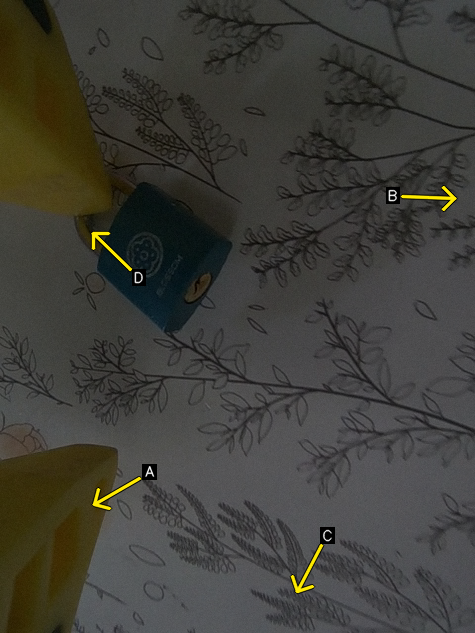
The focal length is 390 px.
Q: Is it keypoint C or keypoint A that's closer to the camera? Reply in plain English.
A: In the depth comparison of keypoint C and keypoint A, the closer one is keypoint A.
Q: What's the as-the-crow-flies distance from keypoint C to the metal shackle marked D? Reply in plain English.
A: The 3D distance between keypoint C and the metal shackle marked D comes to 10.8 cm.
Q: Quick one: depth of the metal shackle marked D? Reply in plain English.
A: The distance from the camera to the metal shackle marked D is 9.9 cm.
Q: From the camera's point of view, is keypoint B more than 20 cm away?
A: nope
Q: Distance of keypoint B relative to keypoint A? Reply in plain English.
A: The distance of keypoint A from keypoint B is about 9.7 cm.
